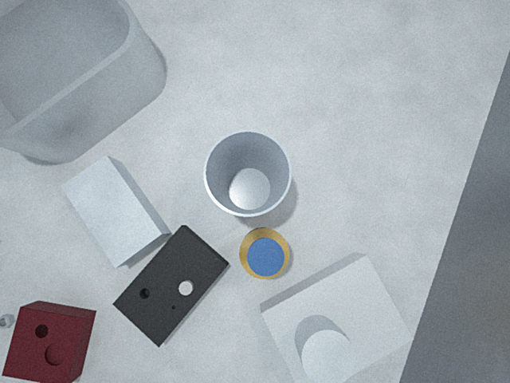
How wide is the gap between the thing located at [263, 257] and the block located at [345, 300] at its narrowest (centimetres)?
3
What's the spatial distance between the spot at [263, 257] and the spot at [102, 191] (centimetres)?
19
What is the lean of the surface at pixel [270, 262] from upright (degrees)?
90
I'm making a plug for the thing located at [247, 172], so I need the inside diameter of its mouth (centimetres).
7
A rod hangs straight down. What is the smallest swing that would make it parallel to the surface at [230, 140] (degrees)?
2
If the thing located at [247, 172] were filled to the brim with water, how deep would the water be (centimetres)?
10
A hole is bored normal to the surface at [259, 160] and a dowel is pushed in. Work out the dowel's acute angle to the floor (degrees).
7
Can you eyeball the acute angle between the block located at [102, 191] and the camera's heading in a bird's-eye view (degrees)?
40
